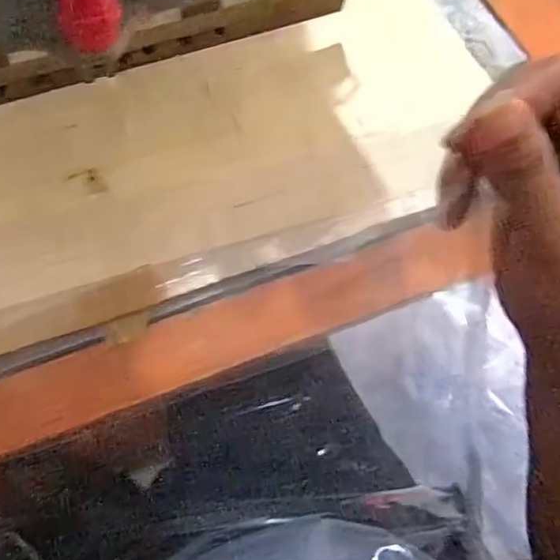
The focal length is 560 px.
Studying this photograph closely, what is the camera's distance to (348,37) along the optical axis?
512 millimetres

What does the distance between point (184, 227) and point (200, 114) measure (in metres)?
0.106

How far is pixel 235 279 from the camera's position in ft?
1.355

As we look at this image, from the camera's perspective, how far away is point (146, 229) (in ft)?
1.376

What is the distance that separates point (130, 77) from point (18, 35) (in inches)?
4.61

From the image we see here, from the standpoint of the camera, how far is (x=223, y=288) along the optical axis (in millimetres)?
411

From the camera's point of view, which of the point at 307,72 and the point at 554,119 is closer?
the point at 554,119

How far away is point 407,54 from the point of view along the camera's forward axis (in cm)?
51.3

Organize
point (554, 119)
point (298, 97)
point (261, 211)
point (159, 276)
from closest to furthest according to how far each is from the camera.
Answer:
point (554, 119), point (159, 276), point (261, 211), point (298, 97)

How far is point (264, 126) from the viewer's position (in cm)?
47.2

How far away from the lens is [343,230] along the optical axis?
42.3 centimetres

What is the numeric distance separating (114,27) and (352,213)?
0.213 m

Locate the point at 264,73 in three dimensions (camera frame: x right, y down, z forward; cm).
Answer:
(-1.4, -18.2, 49.1)

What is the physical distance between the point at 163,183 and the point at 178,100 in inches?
3.10

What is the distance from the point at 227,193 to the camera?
0.444 metres

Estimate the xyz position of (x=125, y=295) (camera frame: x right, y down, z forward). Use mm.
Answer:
(-110, 10, 388)

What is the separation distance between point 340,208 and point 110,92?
0.210m

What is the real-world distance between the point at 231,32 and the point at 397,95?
152 mm

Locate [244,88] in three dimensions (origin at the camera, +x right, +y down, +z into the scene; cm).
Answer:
(-3.2, -16.6, 48.2)

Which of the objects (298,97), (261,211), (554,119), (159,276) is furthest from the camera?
(298,97)

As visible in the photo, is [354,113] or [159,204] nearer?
[159,204]

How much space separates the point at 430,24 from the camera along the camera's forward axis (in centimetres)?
53.4
